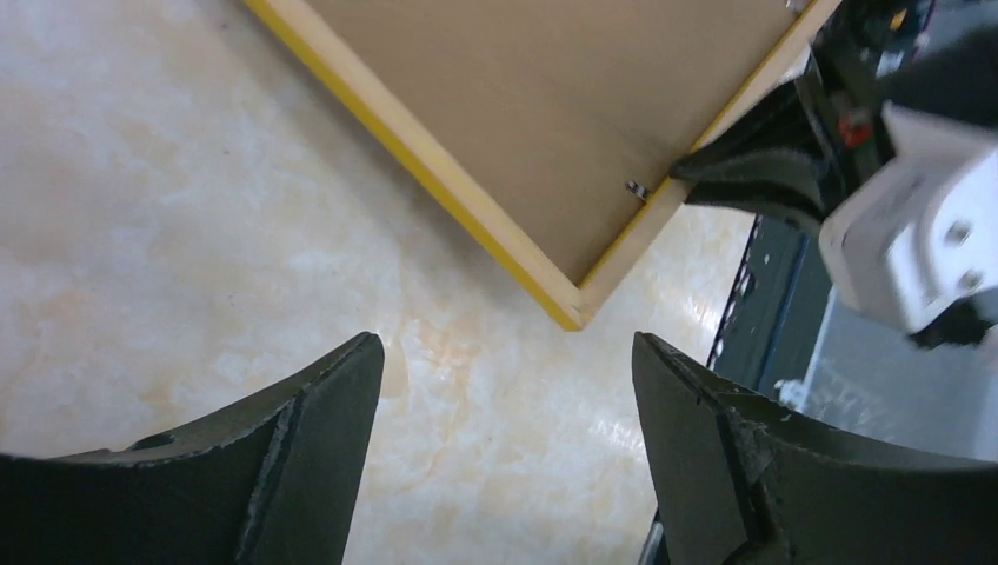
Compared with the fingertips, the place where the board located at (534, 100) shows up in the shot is higher.
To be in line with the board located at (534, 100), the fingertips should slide 1.6 cm right.
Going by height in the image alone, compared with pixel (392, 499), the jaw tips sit higher.
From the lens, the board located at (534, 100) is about 30.1 cm away.
